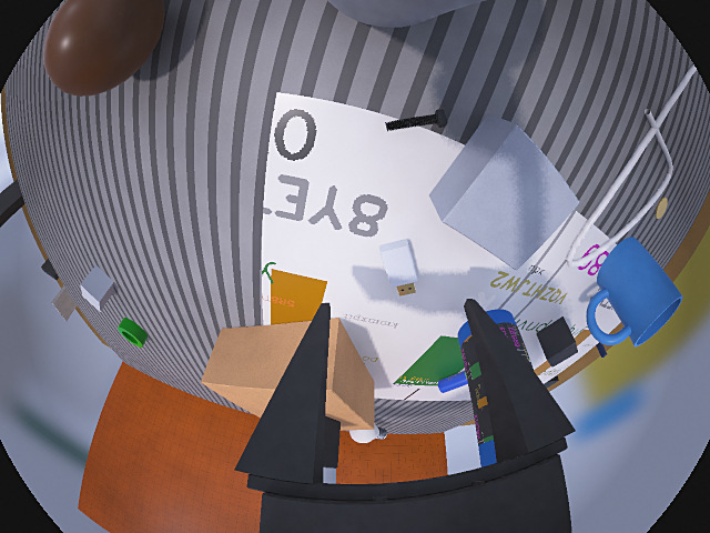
What's the distance from my viewpoint to the mug at <621, 294>? No need to be exact. Answer in a sentence.
Answer: The depth of the mug at <621, 294> is 12 centimeters.
closer to camera: the USB stick at <399, 265> or the box at <504, 192>? Answer in a sentence.
Answer: Comparing the USB stick at <399, 265> with the box at <504, 192>, the nearer to the camera is the box.
Camera-wise, the cube at <97, 288> or the bolt at <419, 120>, which is closer? Answer in a sentence.
Answer: Comparing how far the cube at <97, 288> and the bolt at <419, 120> are from the camera, the nearer is the bolt.
Checking: how far is the block at <557, 342> from my camera right now? No need to be exact. Answer in a sentence.
Answer: The camera's distance to the block at <557, 342> comes out to 19 centimeters.
